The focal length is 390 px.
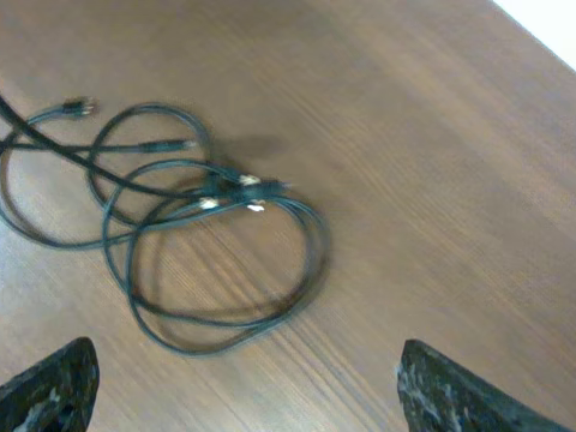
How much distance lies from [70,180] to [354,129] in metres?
0.282

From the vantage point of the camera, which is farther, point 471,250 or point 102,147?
point 471,250

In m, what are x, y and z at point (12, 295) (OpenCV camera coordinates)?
(-0.249, 0.072, 0.327)

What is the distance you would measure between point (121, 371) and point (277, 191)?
21.6 centimetres

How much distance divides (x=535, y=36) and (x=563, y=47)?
2.9 centimetres

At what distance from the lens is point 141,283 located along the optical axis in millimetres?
345

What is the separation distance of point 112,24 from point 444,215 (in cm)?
38.7

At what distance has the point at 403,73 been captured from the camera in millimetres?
417

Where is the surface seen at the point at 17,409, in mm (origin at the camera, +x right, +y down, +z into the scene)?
(-44, 32, 59)

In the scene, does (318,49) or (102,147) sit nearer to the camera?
(102,147)

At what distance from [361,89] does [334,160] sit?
82mm

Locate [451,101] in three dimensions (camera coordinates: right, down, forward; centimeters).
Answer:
(16.8, -11.9, 41.9)

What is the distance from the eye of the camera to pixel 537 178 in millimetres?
417

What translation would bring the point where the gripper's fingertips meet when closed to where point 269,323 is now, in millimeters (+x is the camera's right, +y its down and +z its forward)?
(-8, 63, 259)

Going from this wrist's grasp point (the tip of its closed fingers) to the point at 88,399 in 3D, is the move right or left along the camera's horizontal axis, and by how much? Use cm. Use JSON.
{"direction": "left", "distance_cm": 3.6}

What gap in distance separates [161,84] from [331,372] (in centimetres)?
32.0

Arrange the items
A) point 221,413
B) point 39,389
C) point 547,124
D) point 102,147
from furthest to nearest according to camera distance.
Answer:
1. point 547,124
2. point 102,147
3. point 221,413
4. point 39,389

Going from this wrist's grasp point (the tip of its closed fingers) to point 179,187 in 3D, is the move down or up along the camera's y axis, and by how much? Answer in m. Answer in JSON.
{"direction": "up", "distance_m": 0.062}

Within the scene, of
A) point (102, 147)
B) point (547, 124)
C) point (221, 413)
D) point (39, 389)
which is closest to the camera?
point (39, 389)

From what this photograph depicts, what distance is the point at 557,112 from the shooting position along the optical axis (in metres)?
0.433

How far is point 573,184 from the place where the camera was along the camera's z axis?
1.381 ft

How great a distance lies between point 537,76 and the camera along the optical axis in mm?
437

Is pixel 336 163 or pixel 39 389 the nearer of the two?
pixel 39 389

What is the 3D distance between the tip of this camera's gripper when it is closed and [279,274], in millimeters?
271

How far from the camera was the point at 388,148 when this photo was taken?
1.313 ft

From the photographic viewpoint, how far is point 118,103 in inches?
14.55

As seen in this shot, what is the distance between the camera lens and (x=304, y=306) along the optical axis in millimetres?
363
